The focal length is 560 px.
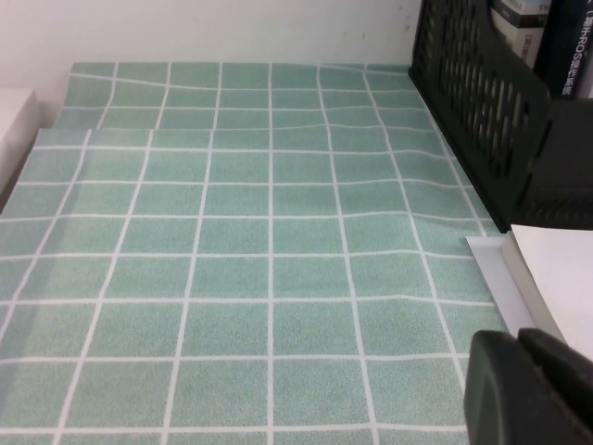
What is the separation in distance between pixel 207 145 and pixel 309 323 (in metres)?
0.196

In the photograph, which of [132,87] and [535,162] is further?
[132,87]

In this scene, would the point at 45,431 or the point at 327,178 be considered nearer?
the point at 45,431

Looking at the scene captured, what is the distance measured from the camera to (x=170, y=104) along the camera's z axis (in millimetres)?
498

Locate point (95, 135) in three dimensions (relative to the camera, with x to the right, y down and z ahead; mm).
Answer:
(-162, -73, 452)

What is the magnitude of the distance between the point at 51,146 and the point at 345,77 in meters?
0.275

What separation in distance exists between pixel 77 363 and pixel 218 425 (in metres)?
0.081

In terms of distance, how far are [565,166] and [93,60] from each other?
42.9cm

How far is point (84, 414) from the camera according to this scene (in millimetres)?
267

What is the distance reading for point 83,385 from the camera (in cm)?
27.9

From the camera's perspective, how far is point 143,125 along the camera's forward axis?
0.472 metres

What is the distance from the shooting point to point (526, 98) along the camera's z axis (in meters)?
0.345

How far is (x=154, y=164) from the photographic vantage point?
426 mm

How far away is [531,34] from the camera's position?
1.213ft

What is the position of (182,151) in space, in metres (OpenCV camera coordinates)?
(-0.090, -0.059, 0.440)

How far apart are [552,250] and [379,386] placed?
5.65 inches

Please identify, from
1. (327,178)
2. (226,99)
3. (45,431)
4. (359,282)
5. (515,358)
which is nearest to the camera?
(515,358)

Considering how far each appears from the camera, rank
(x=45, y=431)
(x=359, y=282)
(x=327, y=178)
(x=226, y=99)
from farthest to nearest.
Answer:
1. (x=226, y=99)
2. (x=327, y=178)
3. (x=359, y=282)
4. (x=45, y=431)

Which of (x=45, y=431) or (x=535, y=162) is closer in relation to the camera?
(x=45, y=431)

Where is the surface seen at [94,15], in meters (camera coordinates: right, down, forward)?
(-0.186, -0.194, 0.519)

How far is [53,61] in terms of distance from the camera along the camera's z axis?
54.2 cm

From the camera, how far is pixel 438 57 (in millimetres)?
484
